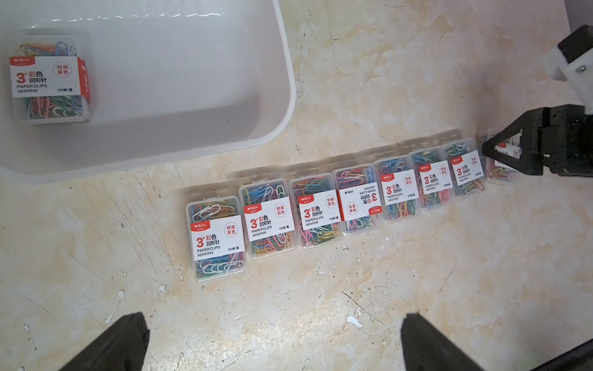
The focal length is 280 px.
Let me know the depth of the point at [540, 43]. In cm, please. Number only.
47.9
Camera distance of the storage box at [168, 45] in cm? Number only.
26.4
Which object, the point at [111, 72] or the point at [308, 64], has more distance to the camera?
point at [308, 64]
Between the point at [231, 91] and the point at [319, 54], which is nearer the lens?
point at [231, 91]
